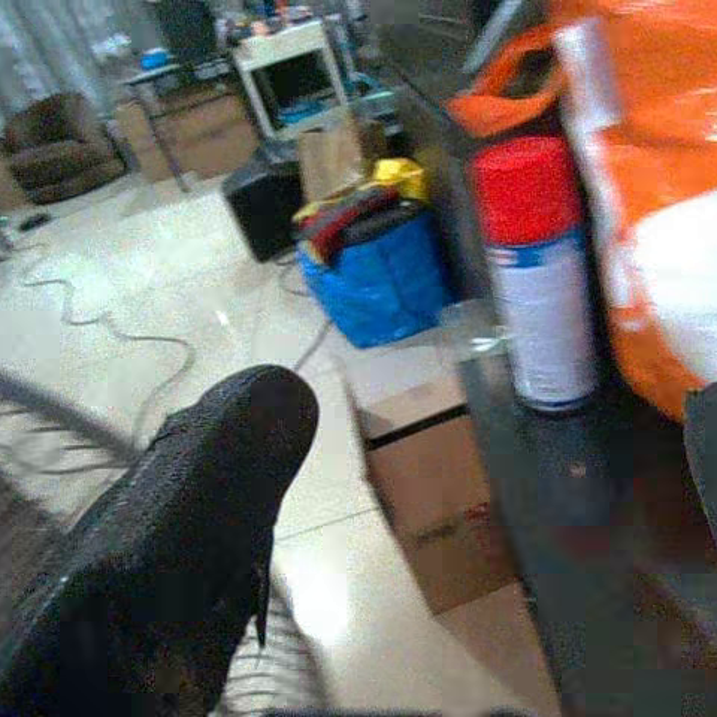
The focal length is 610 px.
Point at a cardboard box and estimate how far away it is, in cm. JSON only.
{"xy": [427, 474], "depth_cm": 88.9}
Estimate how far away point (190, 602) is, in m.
0.066
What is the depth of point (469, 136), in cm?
44.3
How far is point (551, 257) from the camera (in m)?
0.384
